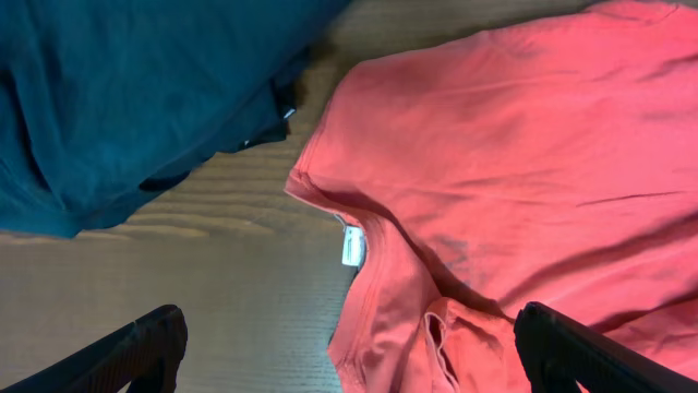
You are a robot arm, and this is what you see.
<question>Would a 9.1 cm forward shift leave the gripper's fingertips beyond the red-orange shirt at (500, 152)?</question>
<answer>no</answer>
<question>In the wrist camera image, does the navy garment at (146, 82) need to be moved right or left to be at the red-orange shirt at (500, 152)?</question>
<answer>right</answer>
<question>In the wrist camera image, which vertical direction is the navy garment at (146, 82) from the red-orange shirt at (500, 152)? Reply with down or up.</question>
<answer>up</answer>
